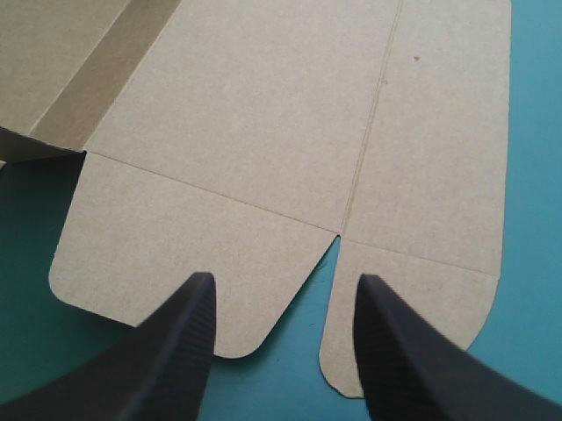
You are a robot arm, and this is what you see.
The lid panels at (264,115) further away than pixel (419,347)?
yep
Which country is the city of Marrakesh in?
Morocco
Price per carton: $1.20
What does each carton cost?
$1.20
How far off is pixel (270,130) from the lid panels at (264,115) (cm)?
1.6cm
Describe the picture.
A gripper's two dark fingers reach toward a partly unfolded brown cardboard box with rounded flaps on a teal-green surface.
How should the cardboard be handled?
Grip it gently by the edge of a flap and fold only along the creases so it doesn't bend or tear.
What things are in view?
An unfolded piece of brown cardboard, a teal-green surface and two dark gripper fingers.
